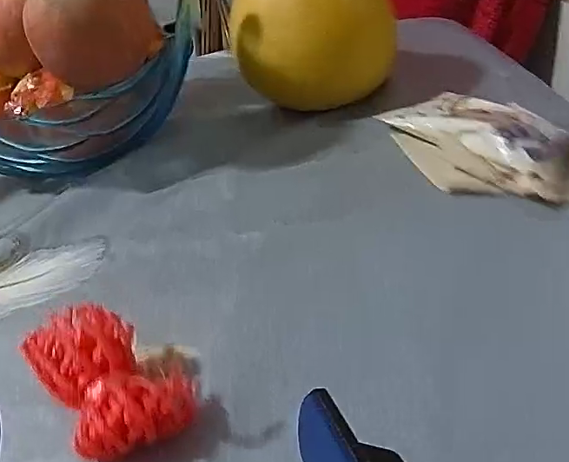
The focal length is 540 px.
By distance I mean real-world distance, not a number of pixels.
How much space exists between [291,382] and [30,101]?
0.861 ft

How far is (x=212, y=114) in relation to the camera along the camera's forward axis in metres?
0.43

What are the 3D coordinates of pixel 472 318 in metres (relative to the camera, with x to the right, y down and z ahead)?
(0.085, 0.037, 0.226)

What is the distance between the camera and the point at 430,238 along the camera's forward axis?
0.894ft

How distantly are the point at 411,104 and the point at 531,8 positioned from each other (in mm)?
389

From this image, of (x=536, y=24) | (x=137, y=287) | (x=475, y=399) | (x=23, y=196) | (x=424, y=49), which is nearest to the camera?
(x=475, y=399)

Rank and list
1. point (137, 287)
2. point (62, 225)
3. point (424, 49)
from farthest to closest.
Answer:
1. point (424, 49)
2. point (62, 225)
3. point (137, 287)

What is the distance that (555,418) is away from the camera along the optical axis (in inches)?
7.11

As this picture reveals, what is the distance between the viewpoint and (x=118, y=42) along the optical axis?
29.6cm

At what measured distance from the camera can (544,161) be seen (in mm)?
278

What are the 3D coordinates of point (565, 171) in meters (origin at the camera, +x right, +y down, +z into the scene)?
(0.163, -0.035, 0.277)

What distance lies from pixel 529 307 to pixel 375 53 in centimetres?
21.7

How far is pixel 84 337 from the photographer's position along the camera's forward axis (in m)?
0.20

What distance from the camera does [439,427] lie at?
0.19 meters

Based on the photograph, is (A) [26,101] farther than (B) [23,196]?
No

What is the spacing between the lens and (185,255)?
0.29 metres

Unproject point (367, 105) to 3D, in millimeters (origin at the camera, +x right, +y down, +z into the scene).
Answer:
(66, -95, 401)

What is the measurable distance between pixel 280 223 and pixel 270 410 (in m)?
0.12

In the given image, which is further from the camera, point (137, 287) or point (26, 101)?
point (26, 101)

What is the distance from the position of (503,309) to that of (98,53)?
261 millimetres

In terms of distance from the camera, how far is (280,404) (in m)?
0.21

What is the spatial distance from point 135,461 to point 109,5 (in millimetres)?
246

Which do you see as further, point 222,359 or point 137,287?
point 137,287
